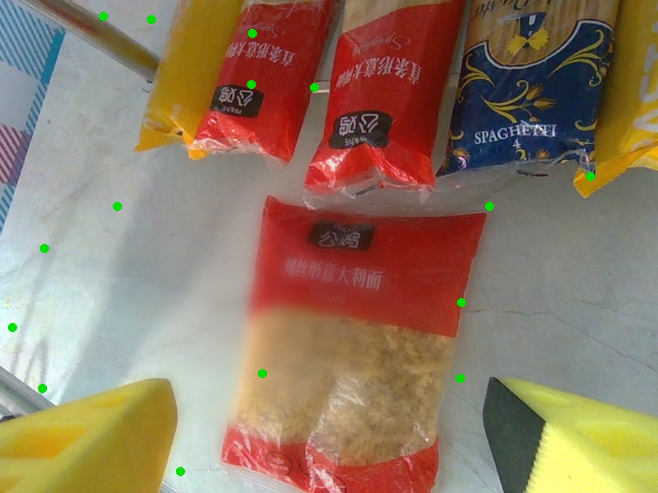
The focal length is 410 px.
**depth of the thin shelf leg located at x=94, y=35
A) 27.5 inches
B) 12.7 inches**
B

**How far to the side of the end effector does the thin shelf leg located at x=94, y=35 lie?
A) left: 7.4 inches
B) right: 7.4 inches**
A

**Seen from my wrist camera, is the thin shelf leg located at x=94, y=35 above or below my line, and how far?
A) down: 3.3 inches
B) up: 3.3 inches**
B

